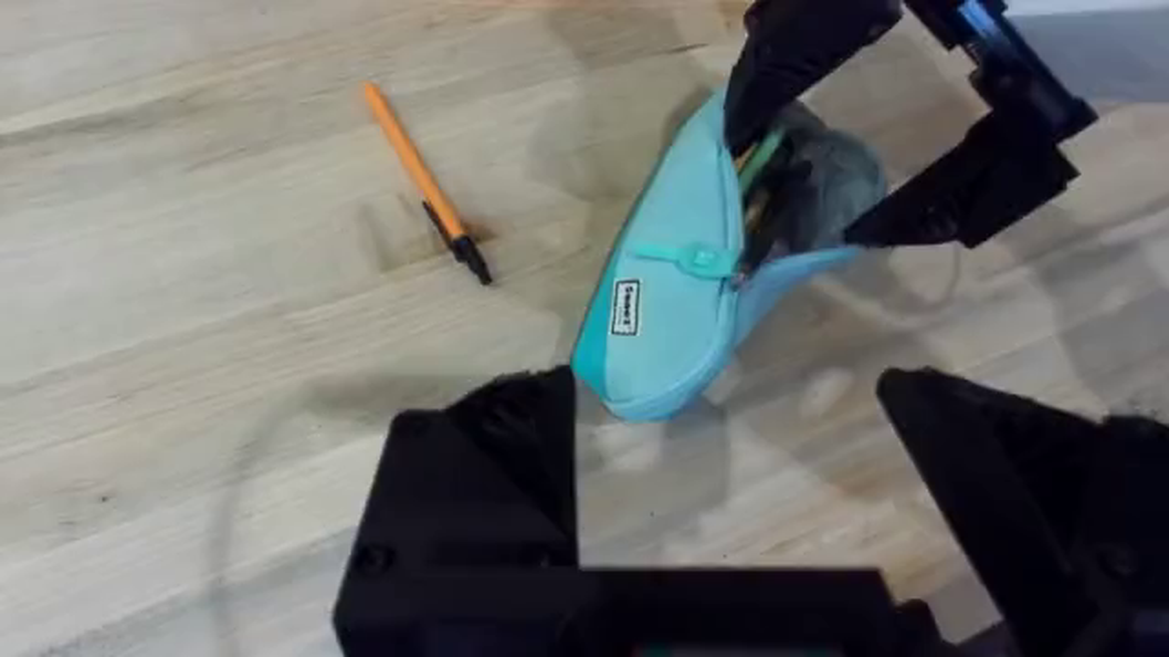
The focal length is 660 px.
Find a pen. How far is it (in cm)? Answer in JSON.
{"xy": [435, 203], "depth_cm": 40.9}
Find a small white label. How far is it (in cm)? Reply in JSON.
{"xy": [627, 292], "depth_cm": 38.9}
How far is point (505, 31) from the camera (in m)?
0.44
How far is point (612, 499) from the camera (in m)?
0.41
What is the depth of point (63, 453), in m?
0.36
